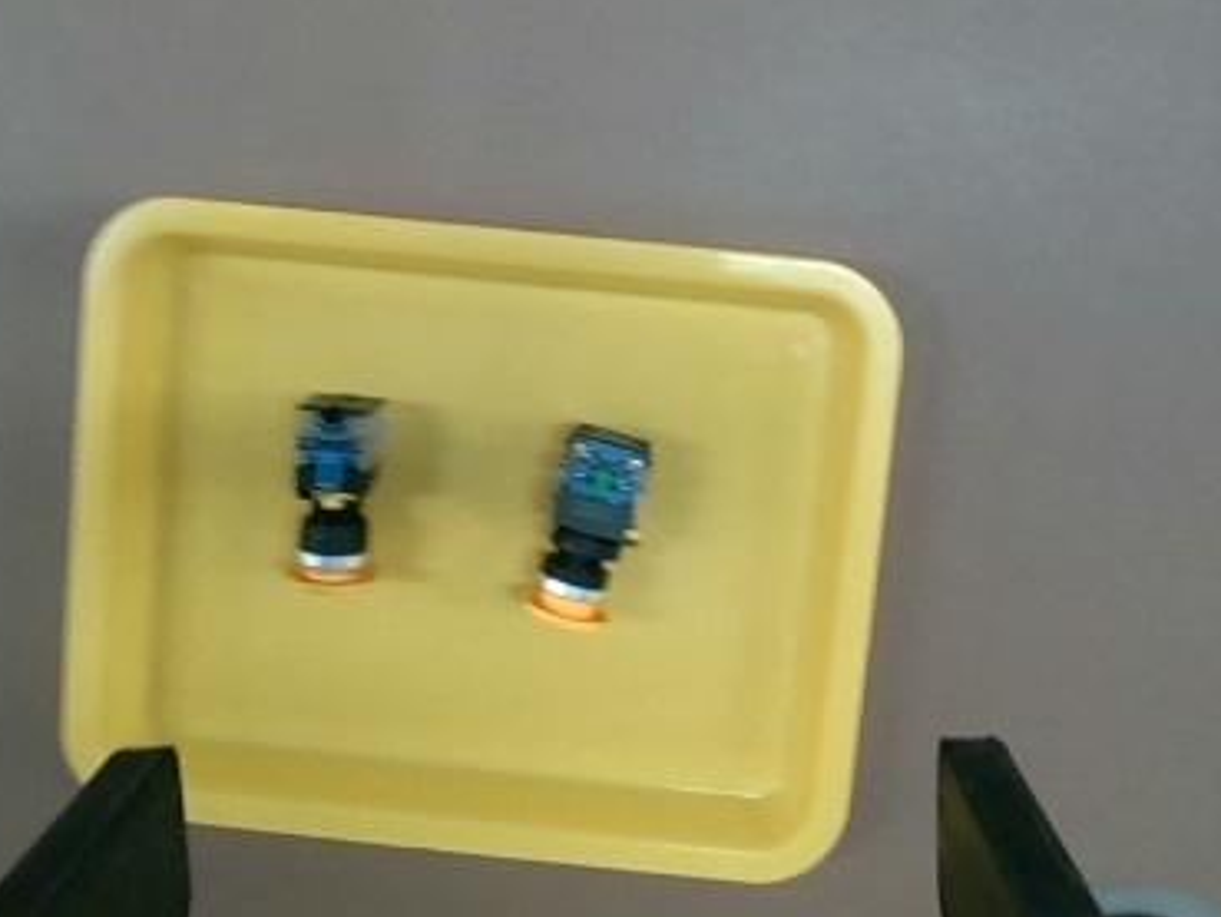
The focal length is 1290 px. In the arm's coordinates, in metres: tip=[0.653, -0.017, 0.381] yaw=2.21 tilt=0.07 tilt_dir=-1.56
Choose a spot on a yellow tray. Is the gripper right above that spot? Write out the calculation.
Yellow tray: pixel (408, 706)
Where the gripper would land: (663, 368)
Offset right in the image: about -0.114 m
Offset up in the image: about -0.150 m
Image right, in the arm's axes = (cos(yaw), sin(yaw)) = (cos(2.21), sin(2.21)) = (-0.597, 0.803)
Image up, in the arm's axes = (-sin(yaw), cos(yaw)) = (-0.803, -0.597)
Move = offset right * image right + offset up * image up = -0.114 * (-0.597, 0.803) + (-0.150) * (-0.803, -0.597) = (0.189, -0.002) m
New position = tip + move = (0.653, -0.017) + (0.189, -0.002) = (0.842, -0.019) m
Distance to move = sqrt(0.189^2 + (-0.002)^2) = 0.189 m
Lined up (within 0.02 m)? 0.189 >= 0.02, so no
